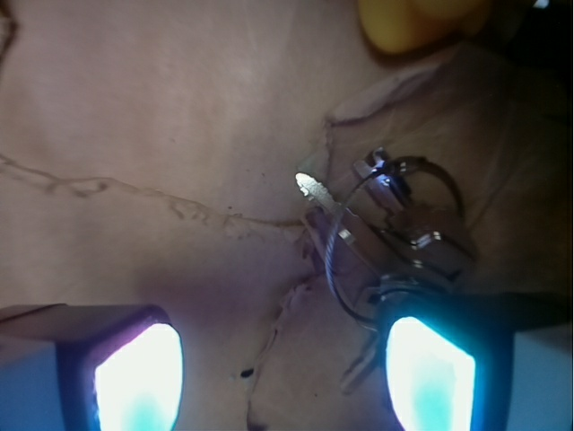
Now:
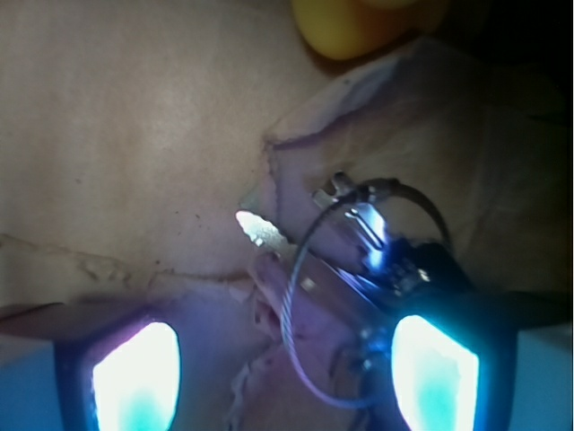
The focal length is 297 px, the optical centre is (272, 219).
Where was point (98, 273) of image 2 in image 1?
[184, 213]
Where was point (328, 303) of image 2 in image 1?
[357, 250]
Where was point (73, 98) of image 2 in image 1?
[170, 71]
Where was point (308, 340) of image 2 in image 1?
[340, 276]
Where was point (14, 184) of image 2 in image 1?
[120, 139]
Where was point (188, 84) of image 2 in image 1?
[264, 66]
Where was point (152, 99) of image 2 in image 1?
[235, 76]
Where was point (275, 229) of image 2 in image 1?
[325, 189]
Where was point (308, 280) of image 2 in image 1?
[345, 231]
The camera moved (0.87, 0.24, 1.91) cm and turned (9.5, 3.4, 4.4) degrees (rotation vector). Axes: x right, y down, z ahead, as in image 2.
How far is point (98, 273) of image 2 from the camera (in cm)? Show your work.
In image 1: (184, 213)
Lens distortion: too large to triangulate
Depth ≈ 6.5 cm
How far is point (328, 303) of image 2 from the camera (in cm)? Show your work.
In image 1: (357, 250)
Lens distortion: small
Without the rotation = (357, 250) rotated by (-9.5, -3.4, -4.4) degrees = (344, 294)
Shift in x = 344 − 328 = 16 px
Pixels from centre = 344 − 272 = 72 px
Depth = (focal length × move right − pixels from centre × move ahead) ÷ shift = (297 × 0.87 − 72 × 1.91) ÷ 16 = (258.39 − 137.52) ÷ 16 = 120.87 ÷ 16 = 7.6 cm
